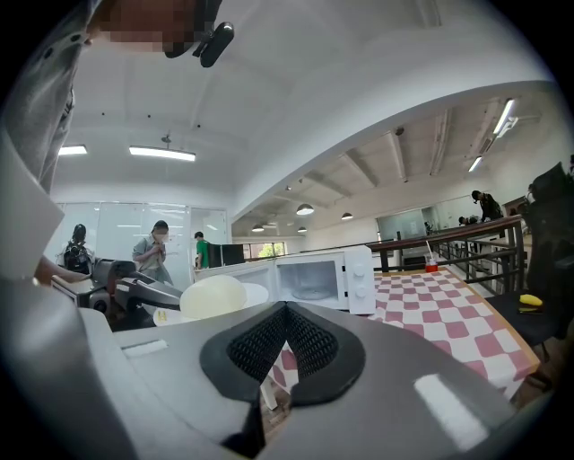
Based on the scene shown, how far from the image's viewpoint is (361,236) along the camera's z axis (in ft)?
16.47

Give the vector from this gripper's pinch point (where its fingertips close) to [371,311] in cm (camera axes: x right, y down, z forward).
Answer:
(31.2, 23.2, 29.7)

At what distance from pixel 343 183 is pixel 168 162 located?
215.31 inches

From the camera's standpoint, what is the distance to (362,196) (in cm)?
502.7

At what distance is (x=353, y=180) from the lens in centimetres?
450.2

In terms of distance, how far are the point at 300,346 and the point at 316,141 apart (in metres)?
1.99

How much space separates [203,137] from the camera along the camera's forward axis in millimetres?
2189

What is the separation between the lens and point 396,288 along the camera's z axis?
586mm

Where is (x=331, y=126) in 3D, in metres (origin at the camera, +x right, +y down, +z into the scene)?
(0.545, -1.318, 1.387)

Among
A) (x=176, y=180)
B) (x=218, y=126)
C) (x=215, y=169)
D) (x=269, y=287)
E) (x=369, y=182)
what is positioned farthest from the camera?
(x=369, y=182)

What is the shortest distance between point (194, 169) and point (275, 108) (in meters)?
2.53

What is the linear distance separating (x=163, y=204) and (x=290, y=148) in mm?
3055

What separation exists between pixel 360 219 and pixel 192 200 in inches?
225.91

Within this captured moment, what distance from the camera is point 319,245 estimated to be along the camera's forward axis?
570.7 centimetres

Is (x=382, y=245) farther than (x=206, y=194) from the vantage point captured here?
No

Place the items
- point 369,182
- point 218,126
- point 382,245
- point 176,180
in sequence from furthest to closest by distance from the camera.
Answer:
point 369,182
point 176,180
point 218,126
point 382,245

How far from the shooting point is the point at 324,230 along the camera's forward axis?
5.81 m

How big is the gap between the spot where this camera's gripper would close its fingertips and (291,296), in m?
0.61

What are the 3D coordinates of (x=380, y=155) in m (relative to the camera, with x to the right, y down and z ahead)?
(2.782, -2.283, 3.260)

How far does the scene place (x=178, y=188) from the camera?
2.71m

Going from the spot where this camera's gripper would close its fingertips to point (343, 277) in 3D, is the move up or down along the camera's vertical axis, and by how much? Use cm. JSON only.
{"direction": "down", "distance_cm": 12.4}

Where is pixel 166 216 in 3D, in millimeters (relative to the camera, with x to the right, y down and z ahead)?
(-2792, -356, 2504)

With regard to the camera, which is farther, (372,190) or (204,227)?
(372,190)

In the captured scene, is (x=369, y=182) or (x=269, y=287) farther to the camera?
(x=369, y=182)

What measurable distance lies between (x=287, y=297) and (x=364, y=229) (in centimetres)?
532.4

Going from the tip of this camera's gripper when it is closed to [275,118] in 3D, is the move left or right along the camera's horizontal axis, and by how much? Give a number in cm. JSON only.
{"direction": "left", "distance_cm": 21.7}

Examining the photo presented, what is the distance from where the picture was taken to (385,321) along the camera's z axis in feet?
1.14
